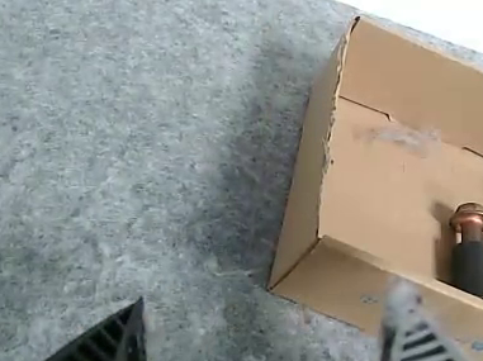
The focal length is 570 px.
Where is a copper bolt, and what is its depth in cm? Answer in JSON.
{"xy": [472, 219], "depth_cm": 30.1}
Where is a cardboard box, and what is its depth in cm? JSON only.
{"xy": [412, 134], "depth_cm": 34.1}
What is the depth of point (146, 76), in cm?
30.8
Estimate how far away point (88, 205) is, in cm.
25.5
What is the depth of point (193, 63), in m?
0.32
